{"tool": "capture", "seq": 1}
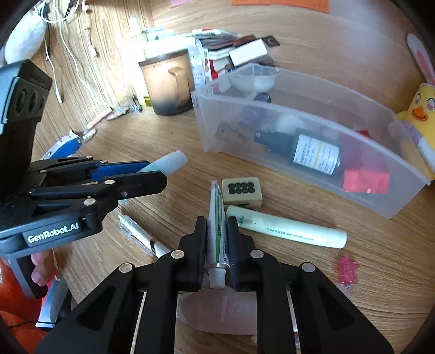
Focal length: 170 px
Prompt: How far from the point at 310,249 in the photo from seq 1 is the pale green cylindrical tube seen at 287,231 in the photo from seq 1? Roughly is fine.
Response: 30 mm.

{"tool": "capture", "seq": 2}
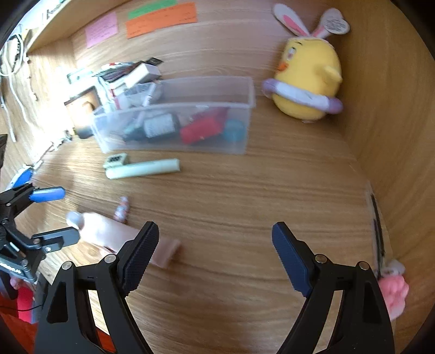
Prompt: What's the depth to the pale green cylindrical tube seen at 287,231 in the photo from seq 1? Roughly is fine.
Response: 116 mm.

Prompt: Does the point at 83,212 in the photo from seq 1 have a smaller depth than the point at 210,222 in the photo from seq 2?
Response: Yes.

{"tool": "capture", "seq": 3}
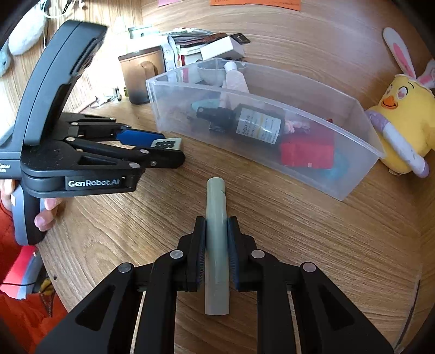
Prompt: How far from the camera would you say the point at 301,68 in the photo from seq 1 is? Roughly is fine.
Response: 260 mm.

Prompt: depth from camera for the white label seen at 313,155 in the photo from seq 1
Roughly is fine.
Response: 129 mm.

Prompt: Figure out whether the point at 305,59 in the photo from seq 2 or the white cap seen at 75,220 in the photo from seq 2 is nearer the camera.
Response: The white cap seen at 75,220 in the photo from seq 2.

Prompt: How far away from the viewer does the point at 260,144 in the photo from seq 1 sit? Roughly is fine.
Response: 156 mm.

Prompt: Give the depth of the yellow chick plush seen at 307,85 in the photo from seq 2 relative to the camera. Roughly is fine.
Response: 207 mm.

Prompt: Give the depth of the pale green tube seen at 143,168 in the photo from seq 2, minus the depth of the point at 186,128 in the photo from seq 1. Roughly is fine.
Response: -49 mm.

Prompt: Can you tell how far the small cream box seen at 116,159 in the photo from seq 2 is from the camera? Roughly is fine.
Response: 213 mm.

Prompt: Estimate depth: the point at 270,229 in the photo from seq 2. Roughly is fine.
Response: 145 mm.

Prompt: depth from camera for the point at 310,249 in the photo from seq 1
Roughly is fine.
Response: 115 mm.

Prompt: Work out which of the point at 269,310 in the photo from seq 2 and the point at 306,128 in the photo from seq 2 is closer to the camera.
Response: The point at 269,310 in the photo from seq 2.

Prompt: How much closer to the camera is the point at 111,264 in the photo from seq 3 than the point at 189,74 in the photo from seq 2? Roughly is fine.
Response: 269 mm.

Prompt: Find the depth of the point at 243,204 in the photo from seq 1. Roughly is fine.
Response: 140 mm.

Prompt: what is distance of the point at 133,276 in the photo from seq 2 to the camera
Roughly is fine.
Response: 65 mm.

